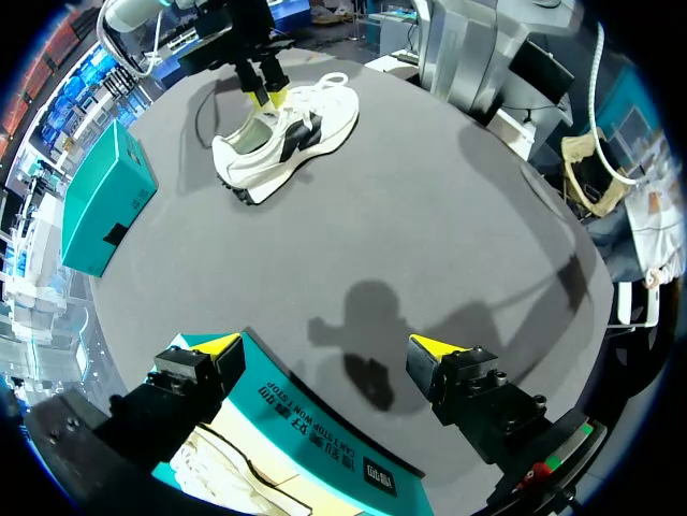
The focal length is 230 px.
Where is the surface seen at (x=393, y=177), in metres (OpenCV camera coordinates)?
(0.092, -0.129, 0.345)

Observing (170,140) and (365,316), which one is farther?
(170,140)

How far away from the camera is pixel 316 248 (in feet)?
1.06

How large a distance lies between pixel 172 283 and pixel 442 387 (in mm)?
420

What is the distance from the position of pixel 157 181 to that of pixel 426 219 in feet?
1.93

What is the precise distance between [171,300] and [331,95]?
0.46m

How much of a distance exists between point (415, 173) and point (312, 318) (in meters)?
0.28

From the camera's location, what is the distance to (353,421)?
0.831ft

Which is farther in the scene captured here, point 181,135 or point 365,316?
point 181,135

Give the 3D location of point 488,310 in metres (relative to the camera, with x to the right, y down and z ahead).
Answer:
(0.228, 0.079, 0.278)

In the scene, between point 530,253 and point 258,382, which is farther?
point 530,253

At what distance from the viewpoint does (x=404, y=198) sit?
33.4cm

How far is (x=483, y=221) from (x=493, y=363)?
326mm

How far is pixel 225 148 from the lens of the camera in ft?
0.84

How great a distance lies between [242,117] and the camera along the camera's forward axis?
1.379 ft

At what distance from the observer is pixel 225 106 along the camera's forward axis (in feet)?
1.45

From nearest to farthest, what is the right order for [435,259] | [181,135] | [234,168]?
[234,168]
[435,259]
[181,135]

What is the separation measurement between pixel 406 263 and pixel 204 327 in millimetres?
321

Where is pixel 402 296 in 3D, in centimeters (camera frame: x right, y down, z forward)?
(8.8, 5.2, 29.6)

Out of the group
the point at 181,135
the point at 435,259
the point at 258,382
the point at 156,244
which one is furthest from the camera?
the point at 181,135

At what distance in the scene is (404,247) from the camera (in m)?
0.31

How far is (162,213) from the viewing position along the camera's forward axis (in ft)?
1.21

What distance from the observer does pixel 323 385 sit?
27.1 centimetres
